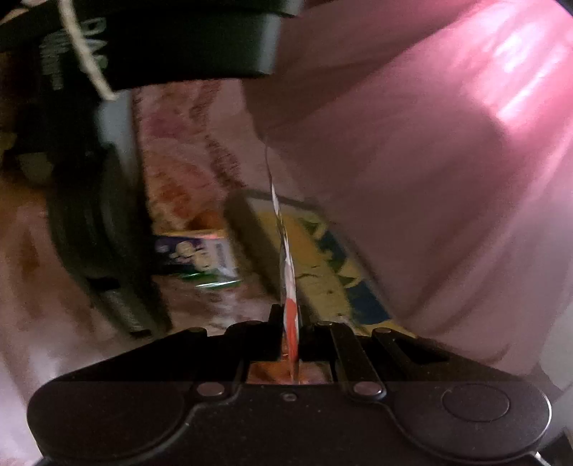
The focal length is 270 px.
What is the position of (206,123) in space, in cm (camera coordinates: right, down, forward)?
(-16.9, -25.1, 48.4)

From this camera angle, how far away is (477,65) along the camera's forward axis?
0.461 metres

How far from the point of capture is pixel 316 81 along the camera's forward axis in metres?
0.739

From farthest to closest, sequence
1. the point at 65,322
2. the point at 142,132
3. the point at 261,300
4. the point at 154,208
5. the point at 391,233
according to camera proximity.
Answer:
the point at 391,233
the point at 142,132
the point at 261,300
the point at 154,208
the point at 65,322

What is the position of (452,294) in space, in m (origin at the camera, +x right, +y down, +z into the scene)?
(0.341, 0.098, 0.484)

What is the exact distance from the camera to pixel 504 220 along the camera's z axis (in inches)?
16.47

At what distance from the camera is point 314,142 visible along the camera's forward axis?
2.370 feet

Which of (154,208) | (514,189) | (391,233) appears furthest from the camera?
(391,233)

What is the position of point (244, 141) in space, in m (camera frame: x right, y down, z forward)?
(-0.101, -0.238, 0.564)

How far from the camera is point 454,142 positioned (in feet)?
1.826

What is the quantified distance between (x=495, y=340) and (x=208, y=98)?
793mm

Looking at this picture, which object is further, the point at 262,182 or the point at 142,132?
the point at 262,182

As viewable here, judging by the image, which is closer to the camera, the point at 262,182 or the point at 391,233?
the point at 262,182

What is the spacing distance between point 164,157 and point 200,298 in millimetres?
238

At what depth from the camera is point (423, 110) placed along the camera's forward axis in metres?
0.567

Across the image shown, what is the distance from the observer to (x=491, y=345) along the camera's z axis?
16.59 inches

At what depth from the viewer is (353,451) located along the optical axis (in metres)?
0.038

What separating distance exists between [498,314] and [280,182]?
54.2 centimetres

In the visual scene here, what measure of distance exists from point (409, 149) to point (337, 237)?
316 mm

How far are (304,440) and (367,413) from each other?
0.60 inches

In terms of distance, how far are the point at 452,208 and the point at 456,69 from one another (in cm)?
39.0

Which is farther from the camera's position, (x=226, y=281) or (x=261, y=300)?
(x=261, y=300)

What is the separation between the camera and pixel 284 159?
735 mm
